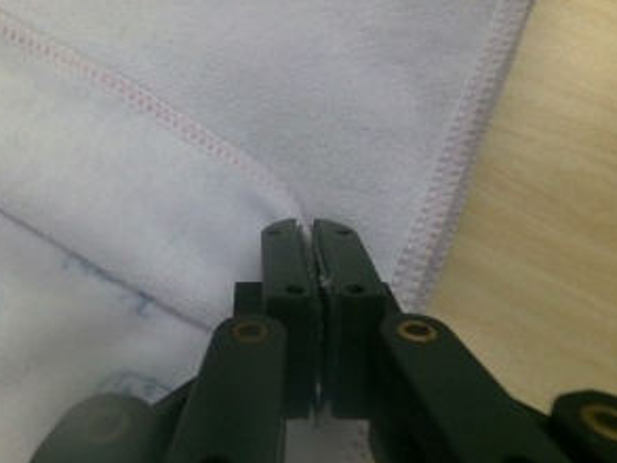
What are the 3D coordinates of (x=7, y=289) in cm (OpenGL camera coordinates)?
(-6.7, -1.3, -9.5)

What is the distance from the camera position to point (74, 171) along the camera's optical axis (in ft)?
0.363

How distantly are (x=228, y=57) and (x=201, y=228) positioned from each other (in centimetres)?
5.8

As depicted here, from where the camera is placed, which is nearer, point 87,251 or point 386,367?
point 386,367

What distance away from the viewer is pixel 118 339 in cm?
9.5

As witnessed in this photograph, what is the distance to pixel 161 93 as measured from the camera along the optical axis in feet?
0.425

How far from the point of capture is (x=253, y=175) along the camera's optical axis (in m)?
0.118

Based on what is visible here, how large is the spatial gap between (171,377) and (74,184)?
0.054 m

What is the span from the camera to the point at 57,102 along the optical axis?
0.124 meters

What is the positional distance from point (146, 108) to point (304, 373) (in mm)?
88

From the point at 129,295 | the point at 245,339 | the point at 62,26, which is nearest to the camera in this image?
the point at 245,339

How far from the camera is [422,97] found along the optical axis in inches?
4.96

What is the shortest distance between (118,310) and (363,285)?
0.055 metres

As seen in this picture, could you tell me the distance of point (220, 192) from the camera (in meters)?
0.115

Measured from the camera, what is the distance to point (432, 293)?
10.5 cm

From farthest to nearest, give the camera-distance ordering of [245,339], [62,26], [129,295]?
[62,26] > [129,295] > [245,339]

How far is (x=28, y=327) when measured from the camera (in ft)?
0.301

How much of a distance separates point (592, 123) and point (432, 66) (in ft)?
0.168

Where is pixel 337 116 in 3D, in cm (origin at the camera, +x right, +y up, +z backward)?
(0.8, 3.1, -12.6)

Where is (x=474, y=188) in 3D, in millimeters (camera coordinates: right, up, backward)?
(40, 10, -115)

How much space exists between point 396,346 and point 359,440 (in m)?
0.033

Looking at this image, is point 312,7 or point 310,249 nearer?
point 310,249

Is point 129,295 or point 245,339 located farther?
point 129,295
